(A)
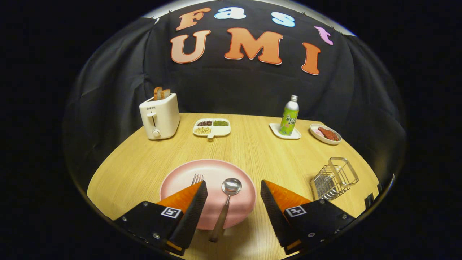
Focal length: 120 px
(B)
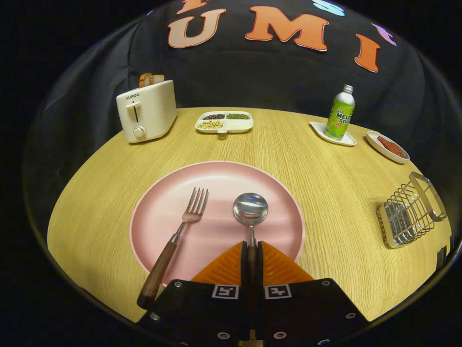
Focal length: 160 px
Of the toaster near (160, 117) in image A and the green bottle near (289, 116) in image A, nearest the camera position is the toaster.
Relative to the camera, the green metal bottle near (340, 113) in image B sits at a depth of 12 inches.
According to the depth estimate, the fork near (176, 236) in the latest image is 6 inches from the camera.
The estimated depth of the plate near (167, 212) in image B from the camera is 8 inches.
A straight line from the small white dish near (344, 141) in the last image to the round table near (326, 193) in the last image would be 11 inches long.
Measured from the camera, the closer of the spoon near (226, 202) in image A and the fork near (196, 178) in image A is the spoon.
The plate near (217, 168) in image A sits 12 inches from the camera.
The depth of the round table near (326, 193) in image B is 9 inches.
